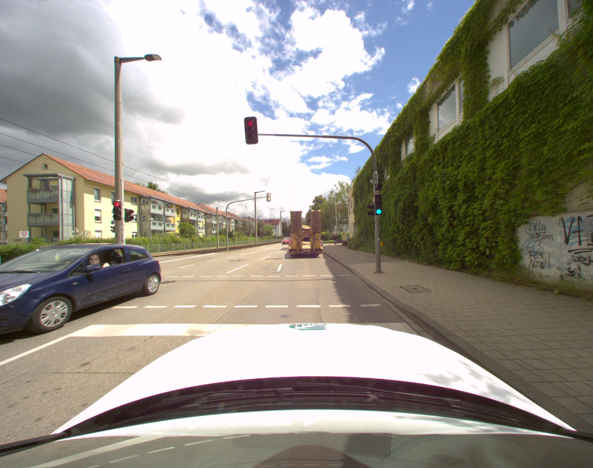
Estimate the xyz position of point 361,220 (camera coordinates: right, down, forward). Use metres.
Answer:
(6.94, -1.46, 24.52)

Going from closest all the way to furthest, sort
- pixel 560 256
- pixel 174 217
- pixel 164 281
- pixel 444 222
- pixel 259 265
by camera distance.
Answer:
pixel 560 256
pixel 164 281
pixel 444 222
pixel 259 265
pixel 174 217

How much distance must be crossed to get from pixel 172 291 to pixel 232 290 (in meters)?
1.84

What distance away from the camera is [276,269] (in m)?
11.3

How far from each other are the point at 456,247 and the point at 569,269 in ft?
12.0

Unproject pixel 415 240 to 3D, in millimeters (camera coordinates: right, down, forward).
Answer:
(5853, 339, 11147)

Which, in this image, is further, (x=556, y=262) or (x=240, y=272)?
(x=240, y=272)

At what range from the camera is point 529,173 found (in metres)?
5.55

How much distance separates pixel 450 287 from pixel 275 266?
8.48 m

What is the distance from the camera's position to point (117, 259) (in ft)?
19.9

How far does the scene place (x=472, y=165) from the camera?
7.49 m

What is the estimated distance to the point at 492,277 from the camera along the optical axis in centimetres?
644

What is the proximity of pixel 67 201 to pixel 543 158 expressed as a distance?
38457mm

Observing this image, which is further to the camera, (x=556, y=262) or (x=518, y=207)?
(x=518, y=207)

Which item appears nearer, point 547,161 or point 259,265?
point 547,161

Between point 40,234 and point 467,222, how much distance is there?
4090 centimetres

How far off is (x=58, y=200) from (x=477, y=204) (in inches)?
1459

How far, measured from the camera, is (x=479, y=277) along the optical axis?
6801 millimetres

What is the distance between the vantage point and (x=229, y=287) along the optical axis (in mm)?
7520

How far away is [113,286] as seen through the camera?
531 cm

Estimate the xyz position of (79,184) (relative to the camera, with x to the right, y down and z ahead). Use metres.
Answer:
(-25.28, -5.69, 28.24)

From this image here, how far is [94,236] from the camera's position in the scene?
89.7ft

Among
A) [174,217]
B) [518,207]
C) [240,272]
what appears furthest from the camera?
[174,217]
